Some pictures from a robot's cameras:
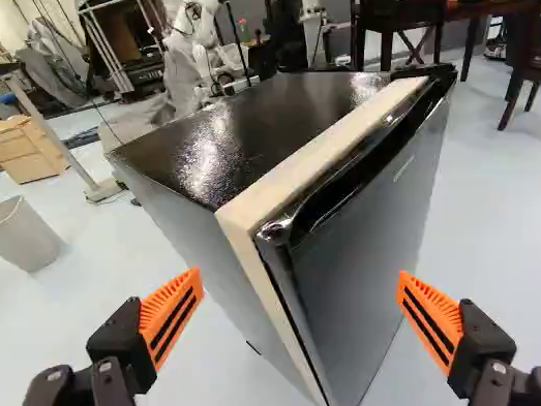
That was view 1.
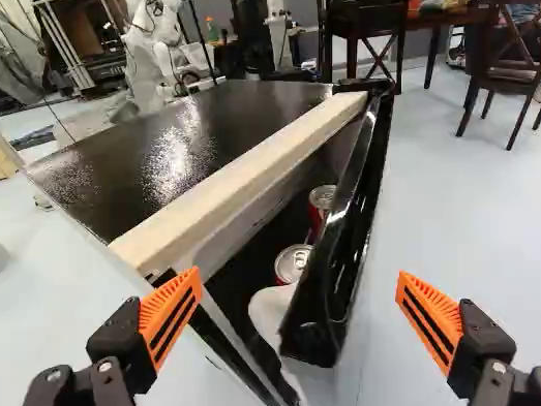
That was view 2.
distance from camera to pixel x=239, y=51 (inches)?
Maybe 100.2 inches.
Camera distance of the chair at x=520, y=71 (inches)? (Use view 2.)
It's about 54.1 inches away.
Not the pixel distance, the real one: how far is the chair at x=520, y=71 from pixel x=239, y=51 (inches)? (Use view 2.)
Looks like 89.1 inches.
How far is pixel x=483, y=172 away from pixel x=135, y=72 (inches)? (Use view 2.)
The distance is about 129.5 inches.
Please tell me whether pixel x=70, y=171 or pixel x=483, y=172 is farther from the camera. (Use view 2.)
pixel x=483, y=172
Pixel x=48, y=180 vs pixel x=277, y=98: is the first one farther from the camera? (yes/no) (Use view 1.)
Yes.
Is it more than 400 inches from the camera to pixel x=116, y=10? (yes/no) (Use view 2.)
No.
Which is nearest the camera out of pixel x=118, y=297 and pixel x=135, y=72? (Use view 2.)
Should be pixel x=118, y=297.
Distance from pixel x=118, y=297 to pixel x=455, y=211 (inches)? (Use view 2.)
I get 68.4 inches.
